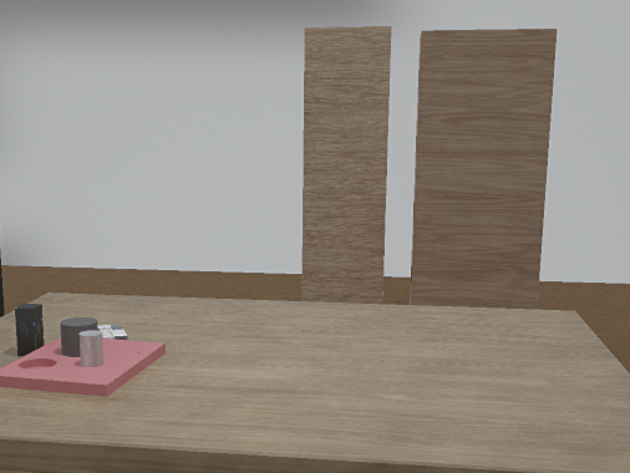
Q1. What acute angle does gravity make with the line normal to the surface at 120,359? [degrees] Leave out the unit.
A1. 0

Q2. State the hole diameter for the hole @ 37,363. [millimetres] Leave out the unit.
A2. 38

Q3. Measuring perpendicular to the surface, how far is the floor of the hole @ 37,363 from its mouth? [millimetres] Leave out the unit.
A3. 8

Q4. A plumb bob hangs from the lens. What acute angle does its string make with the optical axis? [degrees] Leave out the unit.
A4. 82

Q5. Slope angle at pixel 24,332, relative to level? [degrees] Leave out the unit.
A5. 90

